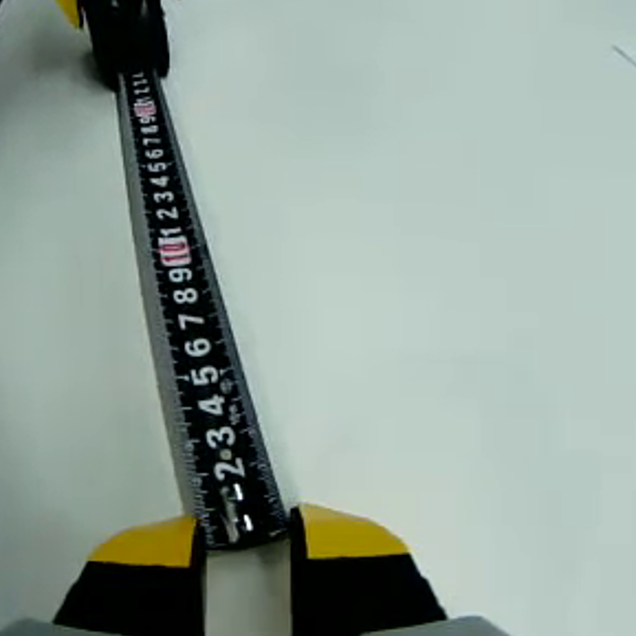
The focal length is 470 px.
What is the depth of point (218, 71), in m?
0.26
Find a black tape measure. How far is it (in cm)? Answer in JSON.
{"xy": [227, 476], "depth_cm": 12.1}
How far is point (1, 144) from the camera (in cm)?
23.5
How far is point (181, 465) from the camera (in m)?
0.14
